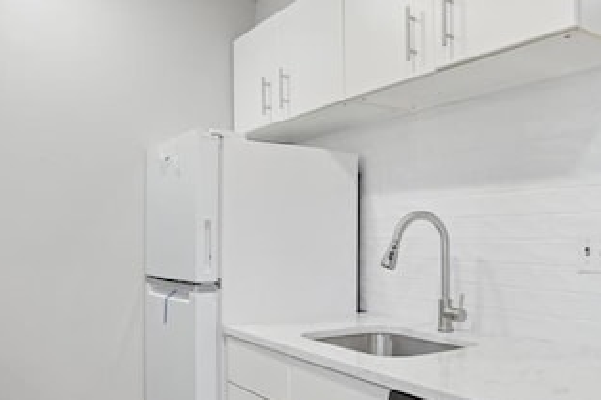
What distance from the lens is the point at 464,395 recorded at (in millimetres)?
1158

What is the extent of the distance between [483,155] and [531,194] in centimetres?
26

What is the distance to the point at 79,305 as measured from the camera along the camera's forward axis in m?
2.67

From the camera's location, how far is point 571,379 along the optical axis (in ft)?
4.10

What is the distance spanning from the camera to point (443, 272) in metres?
1.97

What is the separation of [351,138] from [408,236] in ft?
1.92

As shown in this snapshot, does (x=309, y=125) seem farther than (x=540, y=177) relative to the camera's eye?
Yes

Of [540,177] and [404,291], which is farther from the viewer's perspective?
[404,291]

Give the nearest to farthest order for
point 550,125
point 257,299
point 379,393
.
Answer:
point 379,393 → point 550,125 → point 257,299

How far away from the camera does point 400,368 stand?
4.67 feet

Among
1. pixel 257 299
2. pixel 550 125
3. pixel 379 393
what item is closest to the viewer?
pixel 379 393

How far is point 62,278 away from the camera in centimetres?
265

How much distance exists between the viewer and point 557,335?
1.67 m

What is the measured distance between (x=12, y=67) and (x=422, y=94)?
5.39ft

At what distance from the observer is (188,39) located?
117 inches

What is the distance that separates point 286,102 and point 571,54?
127 cm

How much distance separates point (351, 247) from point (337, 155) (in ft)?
1.27

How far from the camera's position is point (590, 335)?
1575 mm

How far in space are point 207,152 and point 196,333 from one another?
0.65 meters

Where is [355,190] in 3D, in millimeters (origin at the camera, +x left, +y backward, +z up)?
(-239, -2533, 39)

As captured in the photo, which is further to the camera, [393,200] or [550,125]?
[393,200]

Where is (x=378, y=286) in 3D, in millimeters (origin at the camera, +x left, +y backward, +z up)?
(-331, -2486, -362)

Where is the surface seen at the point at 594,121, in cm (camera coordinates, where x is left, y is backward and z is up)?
(-84, -160, 23)
